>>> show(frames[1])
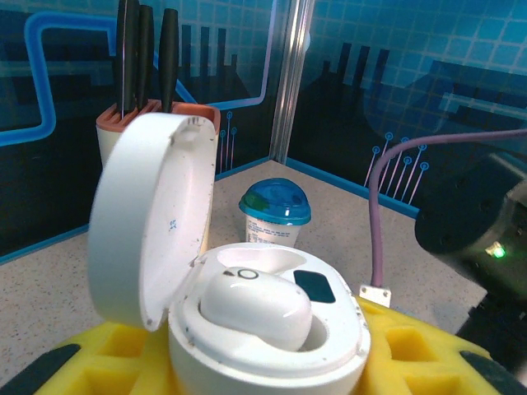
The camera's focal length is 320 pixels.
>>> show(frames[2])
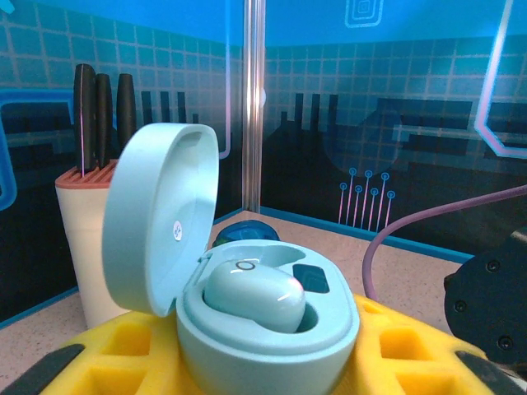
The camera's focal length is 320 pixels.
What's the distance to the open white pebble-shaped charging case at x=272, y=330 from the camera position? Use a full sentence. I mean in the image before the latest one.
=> The open white pebble-shaped charging case at x=272, y=330 sits 56 millimeters from the camera.
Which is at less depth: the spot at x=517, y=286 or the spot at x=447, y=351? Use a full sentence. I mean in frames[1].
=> When the spot at x=517, y=286 and the spot at x=447, y=351 are compared by distance to the camera, the closer is the spot at x=447, y=351.
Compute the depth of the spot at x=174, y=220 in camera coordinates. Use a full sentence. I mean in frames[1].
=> From the look of it, the spot at x=174, y=220 is 79 millimeters from the camera.
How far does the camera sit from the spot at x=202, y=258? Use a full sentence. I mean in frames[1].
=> The distance between the lens and the spot at x=202, y=258 is 86 millimeters.
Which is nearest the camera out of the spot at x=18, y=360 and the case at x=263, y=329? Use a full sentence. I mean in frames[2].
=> The spot at x=18, y=360 and the case at x=263, y=329 differ in depth, and the closer of them is the case at x=263, y=329.
